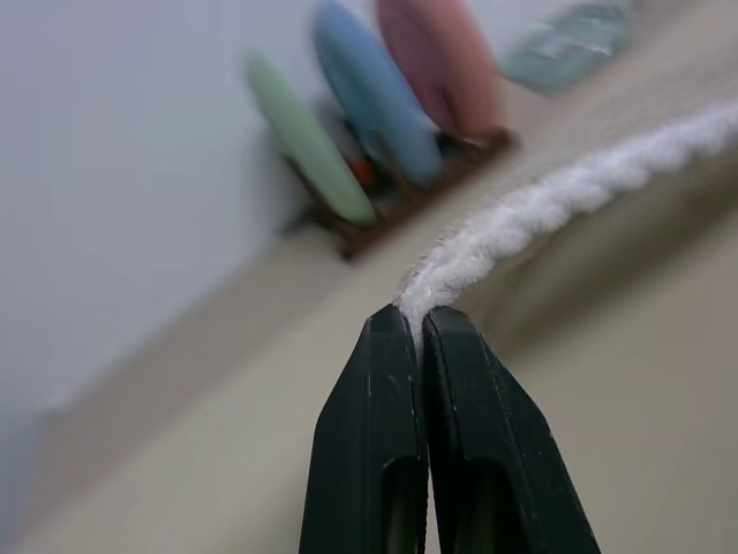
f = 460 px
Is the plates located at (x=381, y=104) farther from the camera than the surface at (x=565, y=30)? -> No.
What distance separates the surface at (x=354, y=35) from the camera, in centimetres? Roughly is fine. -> 35 centimetres.
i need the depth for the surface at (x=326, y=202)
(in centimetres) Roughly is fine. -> 42 centimetres.
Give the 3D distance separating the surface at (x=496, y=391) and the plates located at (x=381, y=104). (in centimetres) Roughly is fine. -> 34 centimetres.
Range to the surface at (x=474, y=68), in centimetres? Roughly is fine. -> 37 centimetres.
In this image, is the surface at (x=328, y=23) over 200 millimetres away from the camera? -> Yes.
